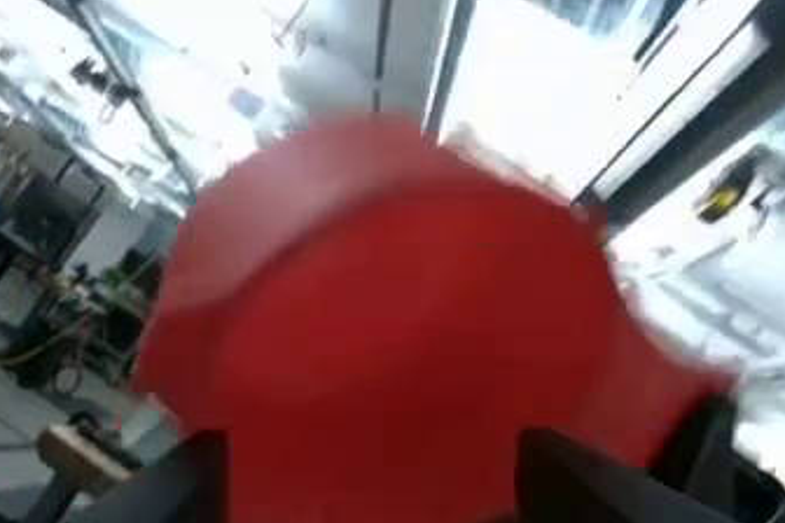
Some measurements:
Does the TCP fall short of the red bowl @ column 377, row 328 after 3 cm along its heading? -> no
